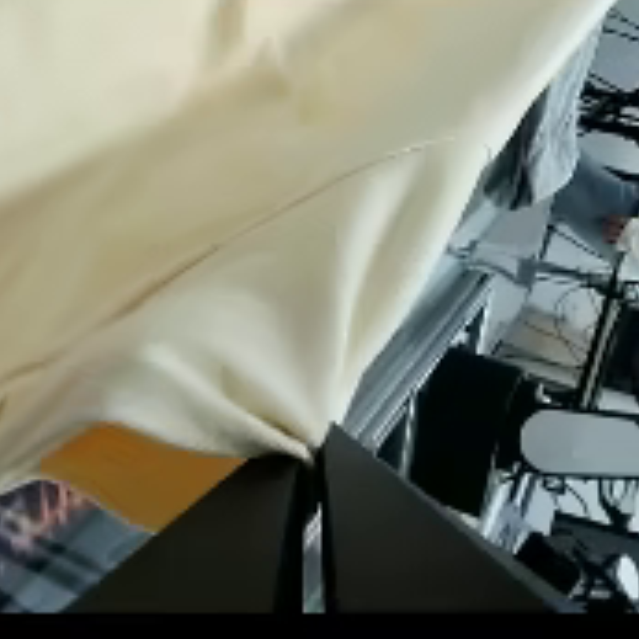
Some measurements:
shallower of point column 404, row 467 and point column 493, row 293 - point column 404, row 467
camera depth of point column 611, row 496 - 9.9 ft
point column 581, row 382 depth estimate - 9.8 ft
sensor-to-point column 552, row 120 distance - 2.9 ft
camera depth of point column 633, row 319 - 10.0 ft
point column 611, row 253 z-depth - 7.2 ft
